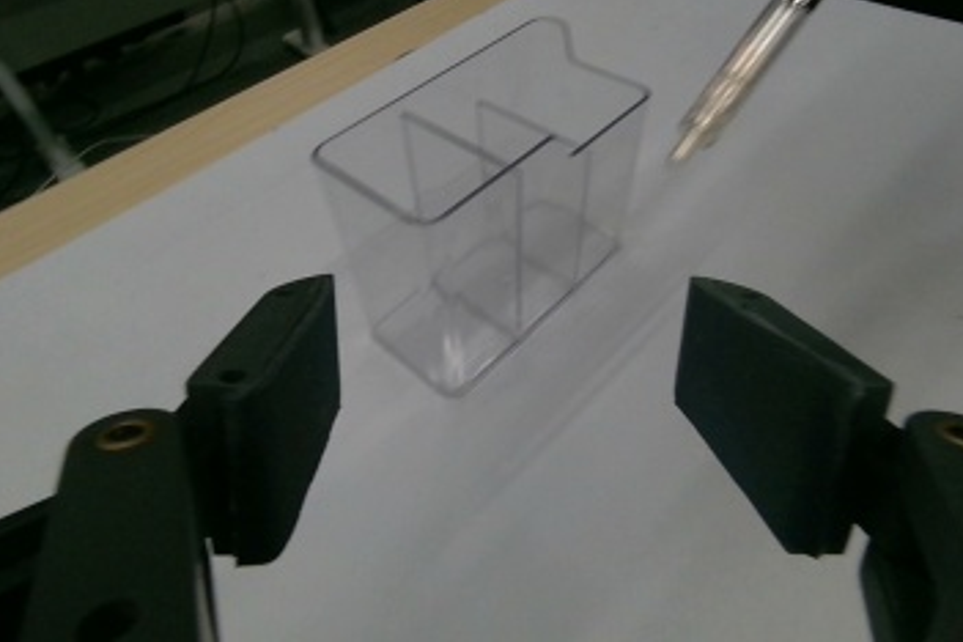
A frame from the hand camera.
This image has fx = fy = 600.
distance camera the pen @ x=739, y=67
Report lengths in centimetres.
About 16.2 centimeters.
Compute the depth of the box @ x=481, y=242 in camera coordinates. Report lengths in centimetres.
The depth is 20.5 centimeters.
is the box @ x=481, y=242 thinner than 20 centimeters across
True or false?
True.
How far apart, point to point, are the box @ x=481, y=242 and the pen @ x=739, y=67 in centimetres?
Around 9.3 centimeters.
